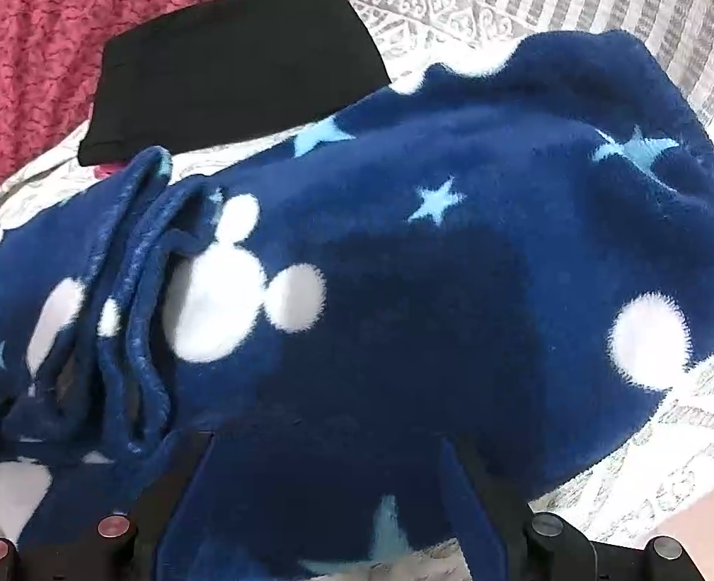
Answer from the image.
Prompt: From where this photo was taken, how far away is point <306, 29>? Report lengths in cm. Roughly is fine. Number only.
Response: 33

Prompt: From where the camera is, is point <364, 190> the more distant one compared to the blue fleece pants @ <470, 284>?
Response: yep

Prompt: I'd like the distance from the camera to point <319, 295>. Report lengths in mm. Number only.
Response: 173

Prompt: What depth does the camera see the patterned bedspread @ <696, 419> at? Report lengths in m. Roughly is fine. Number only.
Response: 0.15

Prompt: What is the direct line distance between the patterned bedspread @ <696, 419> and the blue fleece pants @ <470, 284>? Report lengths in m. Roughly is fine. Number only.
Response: 0.14

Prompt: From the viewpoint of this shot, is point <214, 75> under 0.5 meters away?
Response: yep

